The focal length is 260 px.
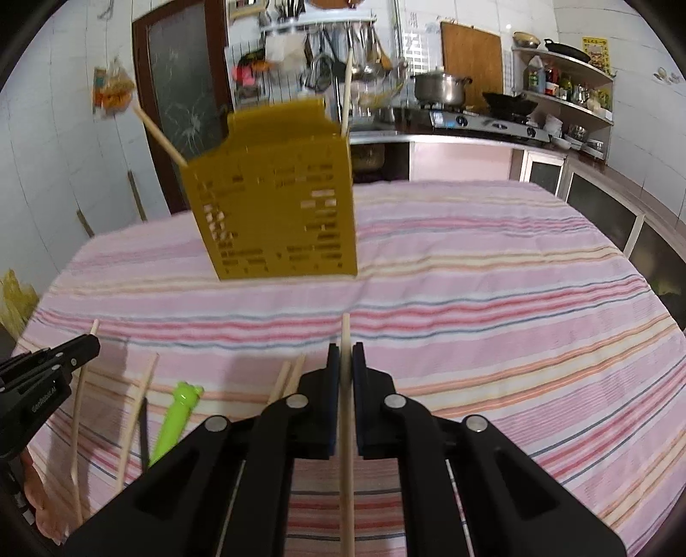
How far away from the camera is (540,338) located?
16.6cm

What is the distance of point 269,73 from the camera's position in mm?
1040

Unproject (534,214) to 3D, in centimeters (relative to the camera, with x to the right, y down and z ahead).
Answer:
(28.9, -10.1, 31.5)

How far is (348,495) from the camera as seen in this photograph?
3.22 inches

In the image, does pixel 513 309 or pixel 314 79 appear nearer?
pixel 513 309

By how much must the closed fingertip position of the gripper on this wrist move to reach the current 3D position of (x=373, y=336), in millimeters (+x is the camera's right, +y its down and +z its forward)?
(21, 4, 62)

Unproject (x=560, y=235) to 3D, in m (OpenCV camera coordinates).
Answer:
(0.300, -0.064, 0.271)

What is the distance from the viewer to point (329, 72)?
1007mm

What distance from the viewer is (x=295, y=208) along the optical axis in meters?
0.213

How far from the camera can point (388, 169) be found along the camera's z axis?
1.057 m

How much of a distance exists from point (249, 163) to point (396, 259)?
0.166 m

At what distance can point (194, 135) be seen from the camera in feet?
4.035

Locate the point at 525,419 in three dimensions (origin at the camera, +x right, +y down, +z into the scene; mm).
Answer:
(118, 90, 124)

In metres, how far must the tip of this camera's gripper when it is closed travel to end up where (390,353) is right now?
0.060

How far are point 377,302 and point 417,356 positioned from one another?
60 millimetres

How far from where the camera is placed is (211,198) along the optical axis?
20.6 cm

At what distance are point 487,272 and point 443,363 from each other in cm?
11.7

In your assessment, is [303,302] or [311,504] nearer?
[311,504]

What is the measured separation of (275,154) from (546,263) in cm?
29.6

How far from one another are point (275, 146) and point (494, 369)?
9.07 inches

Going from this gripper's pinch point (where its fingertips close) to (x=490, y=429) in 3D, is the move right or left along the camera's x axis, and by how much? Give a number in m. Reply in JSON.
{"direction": "right", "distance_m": 0.041}

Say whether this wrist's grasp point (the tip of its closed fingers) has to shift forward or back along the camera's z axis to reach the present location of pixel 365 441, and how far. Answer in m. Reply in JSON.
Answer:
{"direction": "back", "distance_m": 0.065}

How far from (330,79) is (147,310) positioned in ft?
4.367

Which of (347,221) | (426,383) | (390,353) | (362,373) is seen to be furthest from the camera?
(347,221)

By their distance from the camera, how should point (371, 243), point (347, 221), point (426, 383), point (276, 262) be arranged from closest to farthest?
point (426, 383) → point (347, 221) → point (276, 262) → point (371, 243)

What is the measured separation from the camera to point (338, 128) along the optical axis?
234 mm
